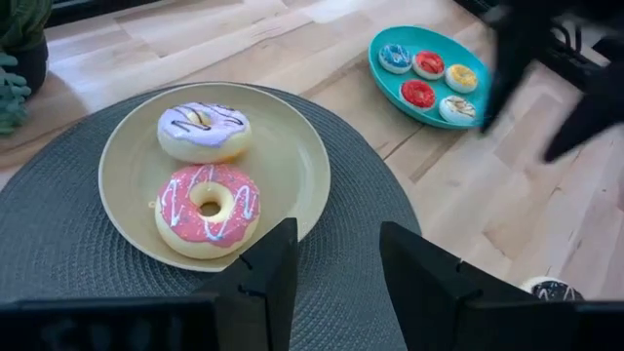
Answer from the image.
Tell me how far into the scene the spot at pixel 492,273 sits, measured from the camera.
34.6 cm
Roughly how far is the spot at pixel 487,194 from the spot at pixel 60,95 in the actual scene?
48.0 cm
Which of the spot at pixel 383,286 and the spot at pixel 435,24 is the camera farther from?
the spot at pixel 435,24
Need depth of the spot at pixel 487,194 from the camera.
40.1 cm
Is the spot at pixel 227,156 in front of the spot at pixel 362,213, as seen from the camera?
yes
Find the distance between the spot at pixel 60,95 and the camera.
29.2 cm
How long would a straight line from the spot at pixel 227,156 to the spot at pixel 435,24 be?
49.3 cm
